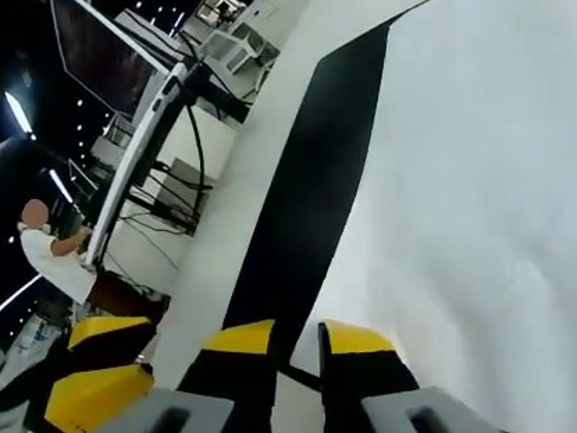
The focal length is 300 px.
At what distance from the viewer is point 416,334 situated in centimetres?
10.4

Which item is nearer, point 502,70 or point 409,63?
point 502,70

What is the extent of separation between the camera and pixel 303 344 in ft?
0.495

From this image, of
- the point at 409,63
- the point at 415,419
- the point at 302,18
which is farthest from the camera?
the point at 302,18

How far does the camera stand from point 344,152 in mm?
202

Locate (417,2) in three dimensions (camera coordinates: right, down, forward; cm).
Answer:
(12.9, -21.0, 21.3)

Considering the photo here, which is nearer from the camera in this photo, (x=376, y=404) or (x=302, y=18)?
(x=376, y=404)

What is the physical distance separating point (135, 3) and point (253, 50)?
10.172 feet

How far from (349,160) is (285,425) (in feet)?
0.556

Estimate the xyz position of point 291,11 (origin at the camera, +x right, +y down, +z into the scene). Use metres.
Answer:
(0.018, -1.711, 2.037)

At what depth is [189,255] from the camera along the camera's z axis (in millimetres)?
358

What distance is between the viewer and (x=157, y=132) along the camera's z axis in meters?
0.326

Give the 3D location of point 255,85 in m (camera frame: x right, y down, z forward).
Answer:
(-0.380, -1.463, 3.056)

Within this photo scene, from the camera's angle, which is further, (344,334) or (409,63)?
(409,63)

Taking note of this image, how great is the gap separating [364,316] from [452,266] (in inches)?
1.85

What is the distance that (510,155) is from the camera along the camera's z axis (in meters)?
0.098

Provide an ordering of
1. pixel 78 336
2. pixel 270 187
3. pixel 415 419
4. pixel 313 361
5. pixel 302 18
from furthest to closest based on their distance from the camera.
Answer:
pixel 302 18 > pixel 270 187 > pixel 313 361 > pixel 78 336 > pixel 415 419

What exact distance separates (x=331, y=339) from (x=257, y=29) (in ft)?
9.401

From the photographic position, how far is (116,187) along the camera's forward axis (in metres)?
0.289

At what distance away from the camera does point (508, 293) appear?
0.263ft

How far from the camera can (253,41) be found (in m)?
2.625

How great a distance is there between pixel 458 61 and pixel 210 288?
10.95 inches

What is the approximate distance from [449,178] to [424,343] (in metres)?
0.075
